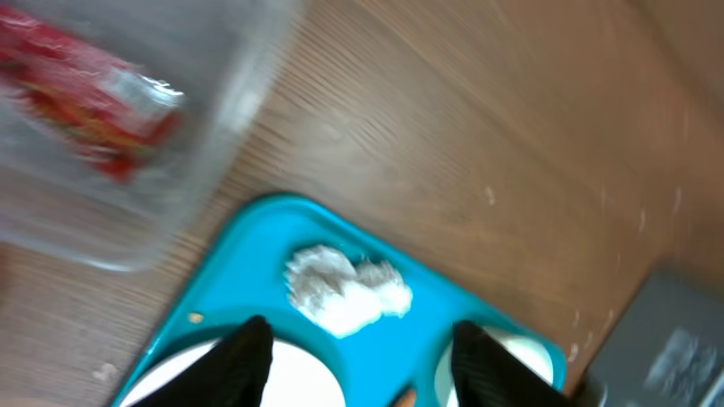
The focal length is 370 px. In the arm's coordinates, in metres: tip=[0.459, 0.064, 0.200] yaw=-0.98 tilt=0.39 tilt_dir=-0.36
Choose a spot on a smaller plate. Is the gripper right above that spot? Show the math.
Smaller plate: pixel (302, 384)
Where the gripper would land: (277, 188)
Error right in the image ~ 0.013 m
Error up in the image ~ -0.178 m
Image right, in the arm's axes = (cos(yaw), sin(yaw)) = (cos(-0.98), sin(-0.98)) = (0.557, -0.830)
Image up, in the arm's axes = (-sin(yaw), cos(yaw)) = (0.830, 0.557)
Move = error right * image right + error up * image up = 0.013 * (0.557, -0.830) + (-0.178) * (0.830, 0.557) = (-0.140, -0.110) m
Target = tip + move = (0.459, 0.064) + (-0.140, -0.110) = (0.319, -0.046) m
Length of the move = sqrt((-0.140)**2 + (-0.110)**2) = 0.178 m
Lined up (within 0.02 m)? 0.178 >= 0.02, so no
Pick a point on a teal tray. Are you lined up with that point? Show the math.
Teal tray: pixel (380, 361)
Where the gripper would land: (277, 188)
Error right in the image ~ 0.089 m
Error up in the image ~ -0.174 m
Image right, in the arm's axes = (cos(yaw), sin(yaw)) = (cos(-0.98), sin(-0.98)) = (0.557, -0.830)
Image up, in the arm's axes = (-sin(yaw), cos(yaw)) = (0.830, 0.557)
Move = error right * image right + error up * image up = 0.089 * (0.557, -0.830) + (-0.174) * (0.830, 0.557) = (-0.095, -0.171) m
Target = tip + move = (0.459, 0.064) + (-0.095, -0.171) = (0.364, -0.107) m
Length of the move = sqrt((-0.095)**2 + (-0.171)**2) = 0.196 m
Lined up (within 0.02 m)? 0.196 >= 0.02, so no
